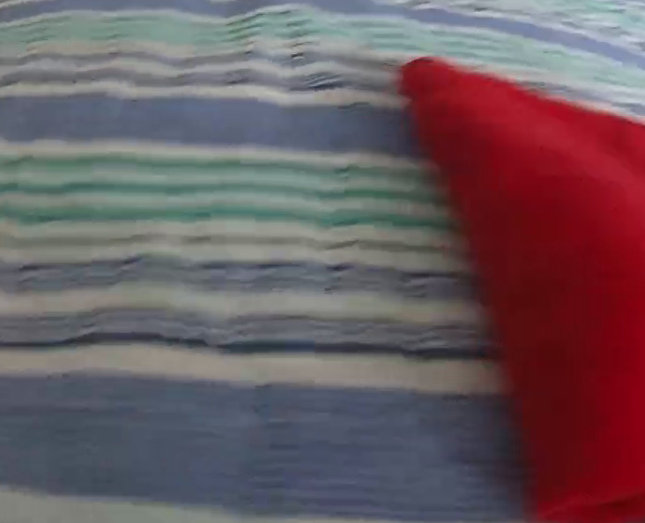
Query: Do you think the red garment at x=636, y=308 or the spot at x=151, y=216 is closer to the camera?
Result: red garment at x=636, y=308
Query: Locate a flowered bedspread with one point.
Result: can't see any flowered bedspread
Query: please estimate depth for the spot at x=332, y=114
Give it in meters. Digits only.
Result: 0.335
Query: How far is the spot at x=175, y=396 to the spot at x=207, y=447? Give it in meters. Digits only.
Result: 0.024
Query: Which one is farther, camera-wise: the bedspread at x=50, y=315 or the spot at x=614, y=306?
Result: bedspread at x=50, y=315
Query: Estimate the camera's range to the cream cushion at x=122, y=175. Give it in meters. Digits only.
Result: not in this picture
